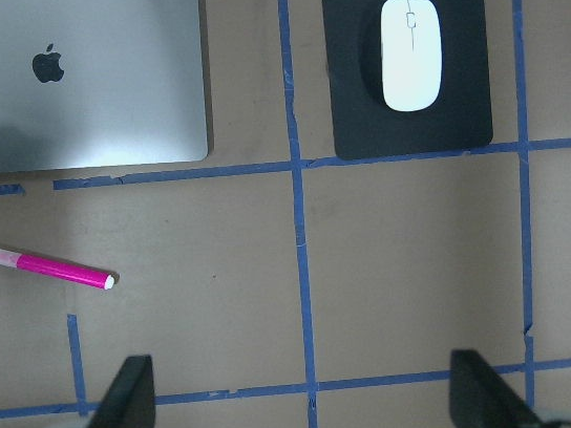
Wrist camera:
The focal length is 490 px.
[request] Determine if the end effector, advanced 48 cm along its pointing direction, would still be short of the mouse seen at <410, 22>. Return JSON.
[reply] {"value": false}
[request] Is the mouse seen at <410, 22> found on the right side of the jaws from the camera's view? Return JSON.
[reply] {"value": true}
